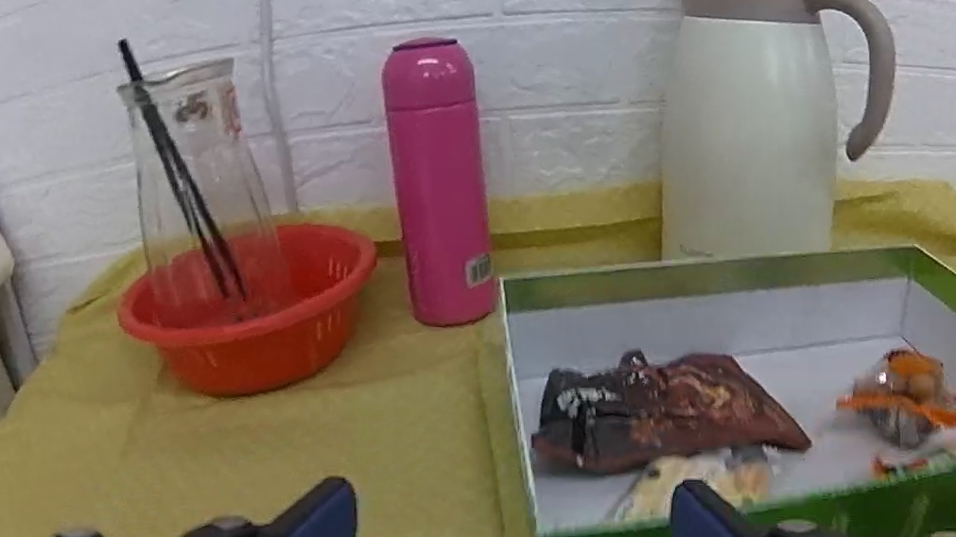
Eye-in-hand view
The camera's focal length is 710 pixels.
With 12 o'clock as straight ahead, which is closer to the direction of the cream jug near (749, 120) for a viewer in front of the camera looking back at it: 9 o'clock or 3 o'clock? 9 o'clock.
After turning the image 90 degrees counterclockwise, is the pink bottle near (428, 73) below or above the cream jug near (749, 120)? Below.
